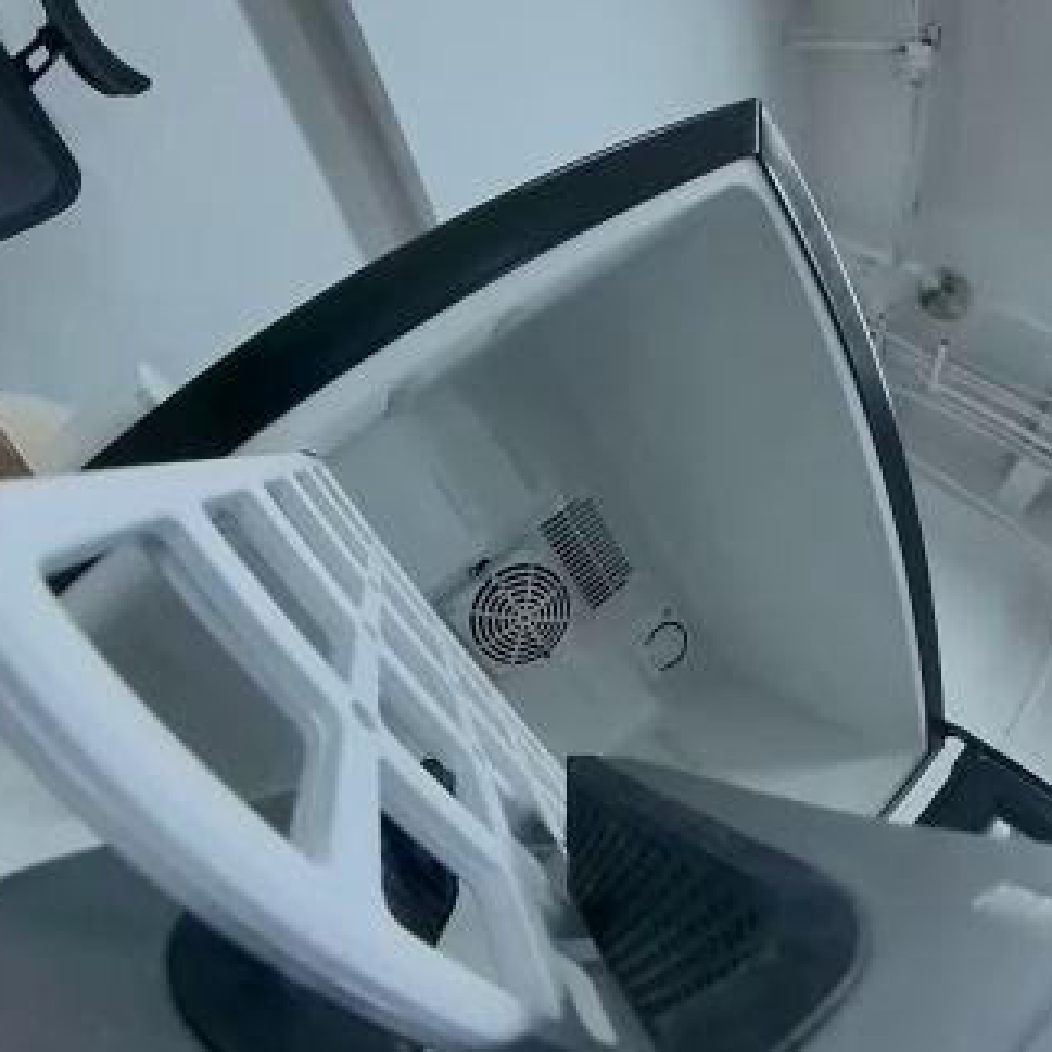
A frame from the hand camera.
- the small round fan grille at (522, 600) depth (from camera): 36 centimetres
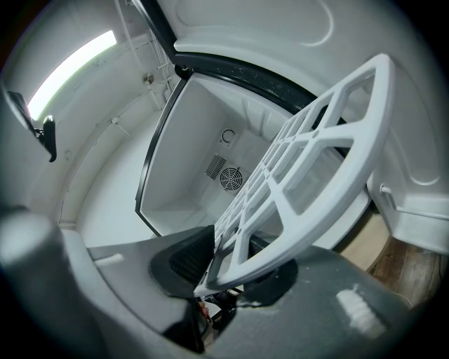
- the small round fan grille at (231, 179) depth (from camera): 36 centimetres
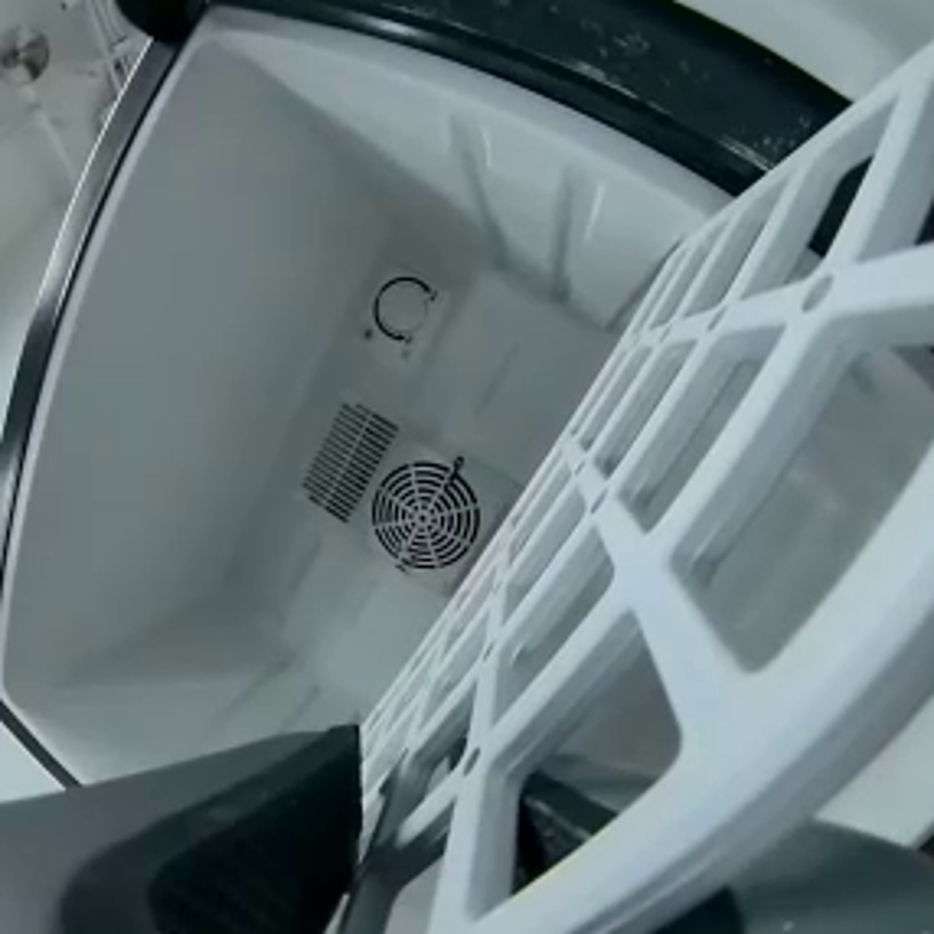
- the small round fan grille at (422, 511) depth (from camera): 35 centimetres
